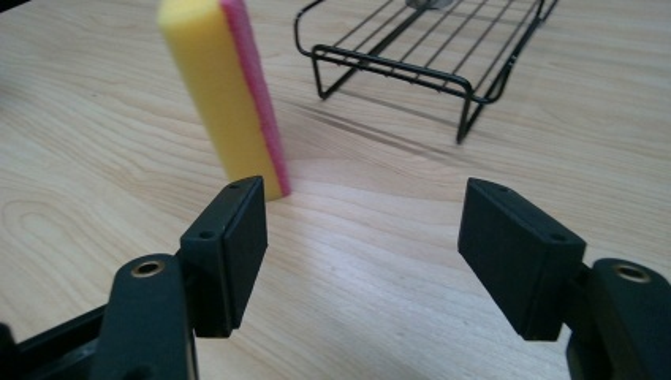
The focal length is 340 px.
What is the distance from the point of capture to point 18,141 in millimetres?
272

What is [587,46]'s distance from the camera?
0.904 ft

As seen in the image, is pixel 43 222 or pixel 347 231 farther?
pixel 43 222

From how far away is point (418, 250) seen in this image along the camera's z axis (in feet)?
0.56

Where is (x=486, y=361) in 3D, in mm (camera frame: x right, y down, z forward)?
(61, 69, 137)

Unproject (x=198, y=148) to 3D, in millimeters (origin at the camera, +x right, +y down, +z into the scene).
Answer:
(-95, -30, 241)

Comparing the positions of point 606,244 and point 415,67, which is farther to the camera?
point 415,67

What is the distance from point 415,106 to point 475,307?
0.15m

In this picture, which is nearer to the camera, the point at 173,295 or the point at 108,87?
the point at 173,295

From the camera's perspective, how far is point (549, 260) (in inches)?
2.81

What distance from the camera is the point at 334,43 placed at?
0.32 meters

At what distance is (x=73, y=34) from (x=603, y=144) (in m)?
0.54

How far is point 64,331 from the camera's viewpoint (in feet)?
0.20

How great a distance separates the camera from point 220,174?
222mm

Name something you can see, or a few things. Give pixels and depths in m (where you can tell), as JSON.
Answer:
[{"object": "sponge", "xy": [222, 95], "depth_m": 0.145}, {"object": "wire rack", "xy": [428, 48]}]

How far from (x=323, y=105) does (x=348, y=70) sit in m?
0.04

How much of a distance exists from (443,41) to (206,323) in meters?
0.31

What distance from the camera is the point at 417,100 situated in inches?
9.89
